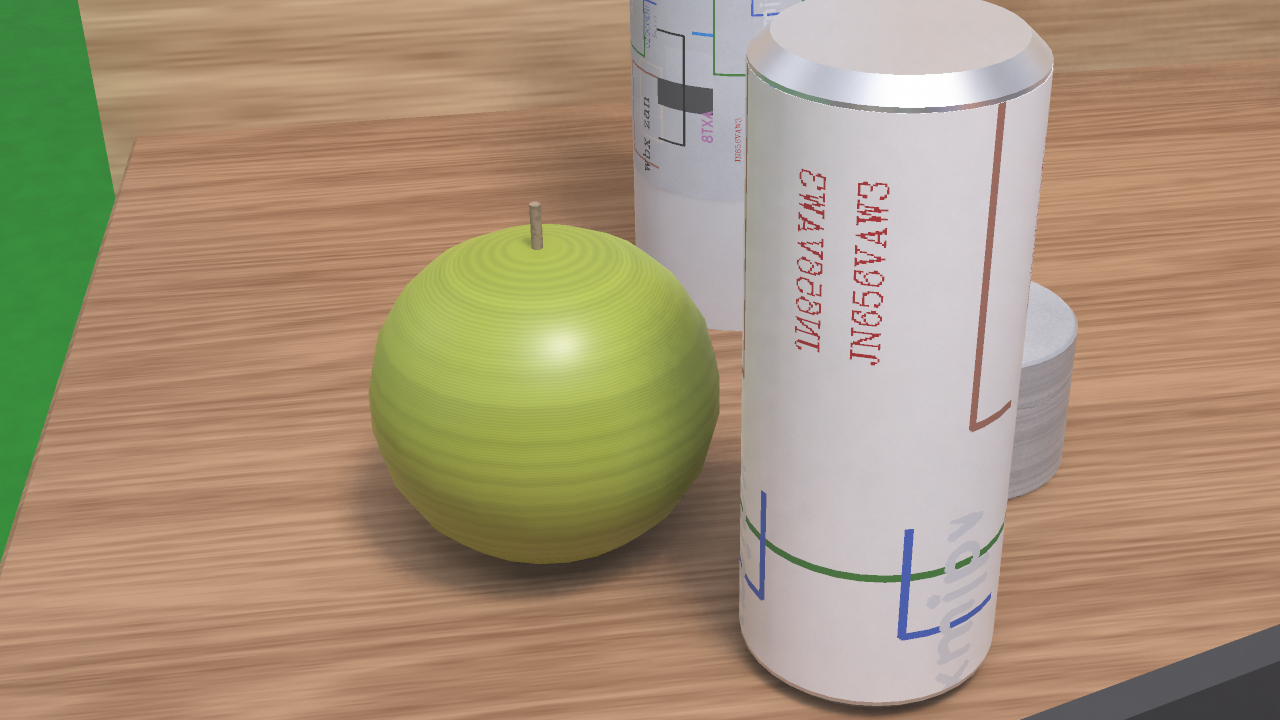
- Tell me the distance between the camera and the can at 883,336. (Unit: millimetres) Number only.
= 295
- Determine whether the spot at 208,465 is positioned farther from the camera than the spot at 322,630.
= Yes
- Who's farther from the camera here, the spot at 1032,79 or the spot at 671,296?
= spot at 671,296
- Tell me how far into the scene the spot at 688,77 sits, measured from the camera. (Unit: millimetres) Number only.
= 445
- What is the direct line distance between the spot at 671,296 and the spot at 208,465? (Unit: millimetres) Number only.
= 135
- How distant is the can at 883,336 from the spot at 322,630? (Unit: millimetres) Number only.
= 146
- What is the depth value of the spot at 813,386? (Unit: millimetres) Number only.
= 305
